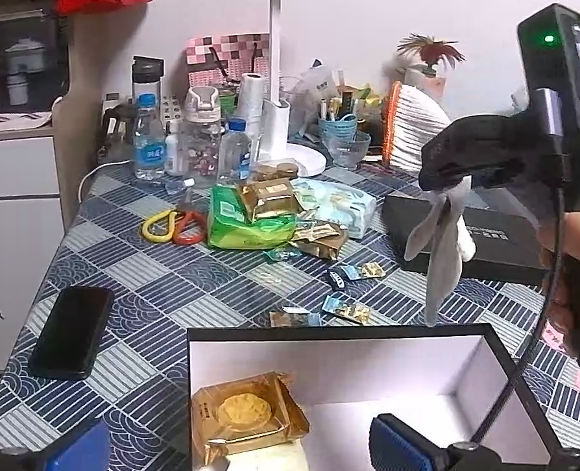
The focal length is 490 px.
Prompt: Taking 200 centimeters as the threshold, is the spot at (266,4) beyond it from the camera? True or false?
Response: false

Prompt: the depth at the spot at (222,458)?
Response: 37.7 centimeters

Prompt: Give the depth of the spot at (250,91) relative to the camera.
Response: 91.0 centimeters

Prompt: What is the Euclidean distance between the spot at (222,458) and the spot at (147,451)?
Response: 9.5 centimeters

